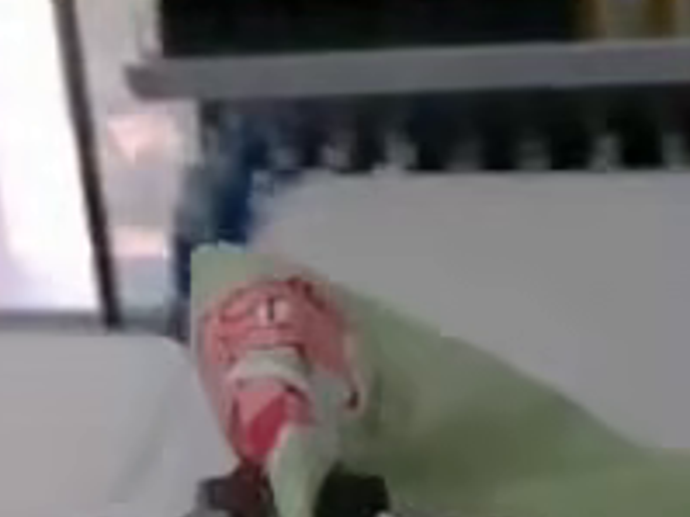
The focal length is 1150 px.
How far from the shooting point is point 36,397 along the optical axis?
1.462 feet

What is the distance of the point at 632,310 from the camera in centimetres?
48.0

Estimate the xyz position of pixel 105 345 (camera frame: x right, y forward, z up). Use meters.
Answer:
(-0.102, 0.479, -0.037)

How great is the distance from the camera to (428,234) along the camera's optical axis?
559mm

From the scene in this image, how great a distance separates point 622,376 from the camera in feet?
1.43

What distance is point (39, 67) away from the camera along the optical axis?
1.89 meters

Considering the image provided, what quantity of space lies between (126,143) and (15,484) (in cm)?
144.8

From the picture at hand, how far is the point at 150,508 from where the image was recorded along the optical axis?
1.246 feet

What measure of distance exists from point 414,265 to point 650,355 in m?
0.12

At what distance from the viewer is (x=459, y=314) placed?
0.49 metres

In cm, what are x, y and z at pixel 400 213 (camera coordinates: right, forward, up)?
(2.6, 58.2, 2.3)

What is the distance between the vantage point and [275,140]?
53.68 inches

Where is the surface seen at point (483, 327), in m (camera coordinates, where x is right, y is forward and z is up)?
(0.054, 0.473, -0.028)

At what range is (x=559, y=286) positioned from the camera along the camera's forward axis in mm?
502
